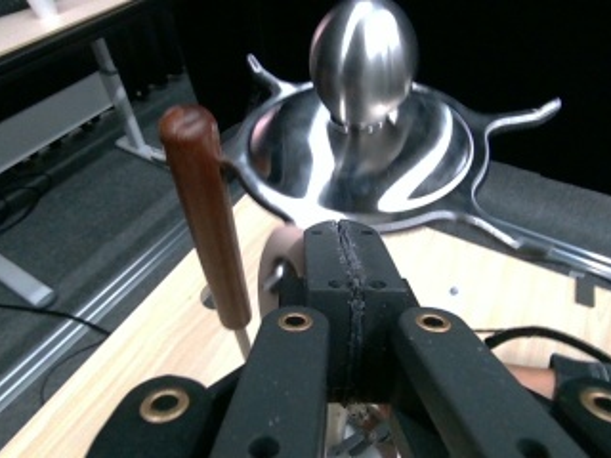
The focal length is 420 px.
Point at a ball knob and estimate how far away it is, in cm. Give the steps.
Pixel: (365, 41)
Edges: (310, 63), (415, 63)
Span in the image = 415 - 310 = 105 px
Actual span ≈ 2.9 cm
Distance = focal length × actual span / span in the image = 420 × 2.9 / 105 = 11.6 cm
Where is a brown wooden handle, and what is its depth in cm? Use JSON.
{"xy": [218, 260], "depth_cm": 17.0}
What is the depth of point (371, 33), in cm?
10.7
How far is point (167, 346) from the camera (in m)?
0.521
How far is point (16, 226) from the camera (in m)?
1.632
